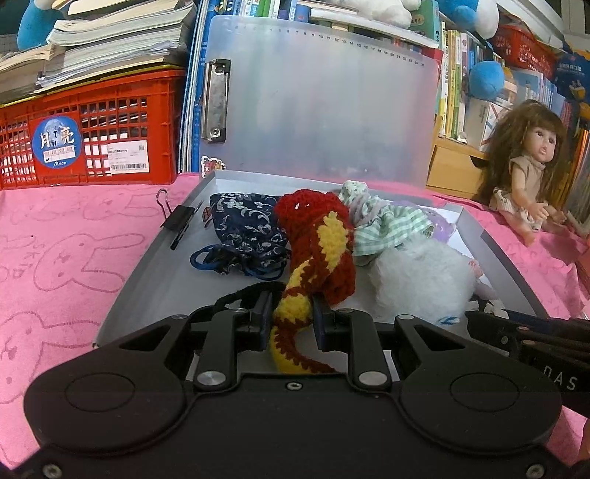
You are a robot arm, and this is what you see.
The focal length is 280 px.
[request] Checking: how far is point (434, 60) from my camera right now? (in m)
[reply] Approximately 0.311 m.
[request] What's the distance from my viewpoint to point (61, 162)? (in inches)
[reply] That's 11.1 in.
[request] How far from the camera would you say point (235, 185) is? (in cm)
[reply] It's roughly 29.0 cm from the lens.
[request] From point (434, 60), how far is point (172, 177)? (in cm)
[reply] Approximately 41.0 cm.
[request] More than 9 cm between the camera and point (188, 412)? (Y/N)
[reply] N
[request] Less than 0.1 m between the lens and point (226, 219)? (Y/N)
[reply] N
